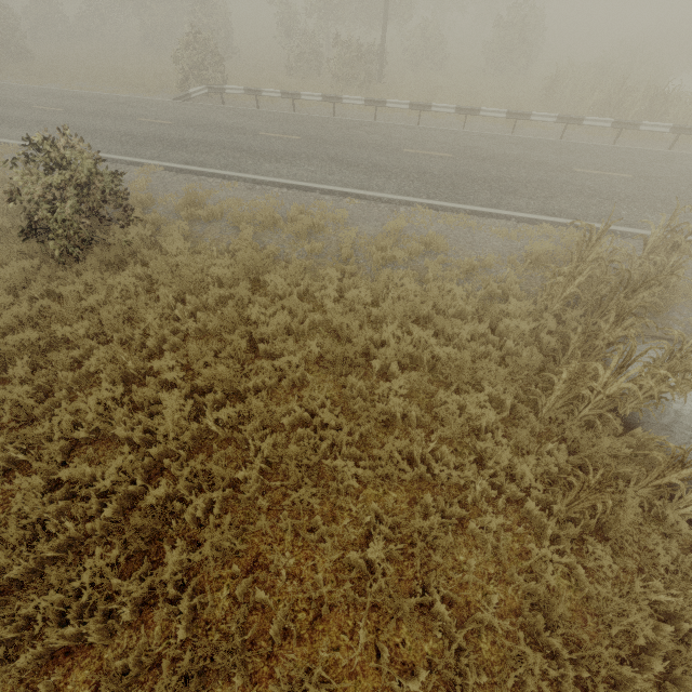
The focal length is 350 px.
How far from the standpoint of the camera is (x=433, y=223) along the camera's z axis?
31.9ft

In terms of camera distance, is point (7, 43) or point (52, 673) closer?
point (52, 673)

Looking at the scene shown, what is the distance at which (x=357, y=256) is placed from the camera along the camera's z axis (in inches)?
338

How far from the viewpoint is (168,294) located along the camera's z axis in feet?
23.6

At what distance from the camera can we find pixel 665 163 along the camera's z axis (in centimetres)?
1222

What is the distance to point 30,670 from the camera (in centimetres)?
362

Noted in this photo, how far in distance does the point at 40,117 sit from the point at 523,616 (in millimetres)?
23042

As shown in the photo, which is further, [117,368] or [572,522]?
[117,368]

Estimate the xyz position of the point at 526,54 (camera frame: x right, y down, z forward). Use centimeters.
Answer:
(1112, -1800, 2138)

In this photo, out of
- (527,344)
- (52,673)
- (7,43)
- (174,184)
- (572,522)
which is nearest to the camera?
(52,673)

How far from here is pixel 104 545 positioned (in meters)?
4.41

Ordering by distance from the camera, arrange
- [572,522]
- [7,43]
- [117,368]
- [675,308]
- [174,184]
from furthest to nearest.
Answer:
1. [7,43]
2. [174,184]
3. [675,308]
4. [117,368]
5. [572,522]

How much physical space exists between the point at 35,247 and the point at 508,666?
37.7 feet

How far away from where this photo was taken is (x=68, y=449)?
5.24 metres

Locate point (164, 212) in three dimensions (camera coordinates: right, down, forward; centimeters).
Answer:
(-522, -385, 998)

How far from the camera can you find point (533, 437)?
5496mm

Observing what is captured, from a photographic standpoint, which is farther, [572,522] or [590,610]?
[572,522]

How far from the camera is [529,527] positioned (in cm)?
461

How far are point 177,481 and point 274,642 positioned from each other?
7.55 feet

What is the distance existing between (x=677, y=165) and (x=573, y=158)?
3.44 m

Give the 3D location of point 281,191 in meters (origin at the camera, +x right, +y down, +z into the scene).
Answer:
(-2.03, -4.86, 10.91)

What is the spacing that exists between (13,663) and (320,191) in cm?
1120

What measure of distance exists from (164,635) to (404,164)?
42.7ft
